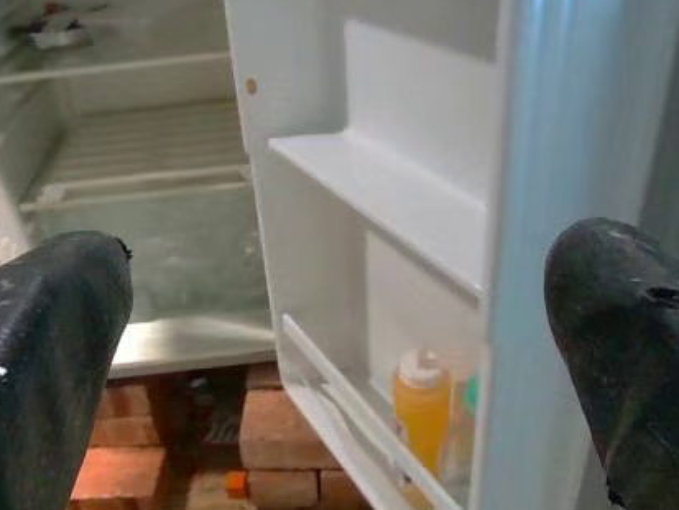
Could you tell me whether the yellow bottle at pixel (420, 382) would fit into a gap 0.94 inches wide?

Nope

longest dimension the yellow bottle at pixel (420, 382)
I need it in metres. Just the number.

0.093

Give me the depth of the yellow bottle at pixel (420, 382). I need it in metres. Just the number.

0.569

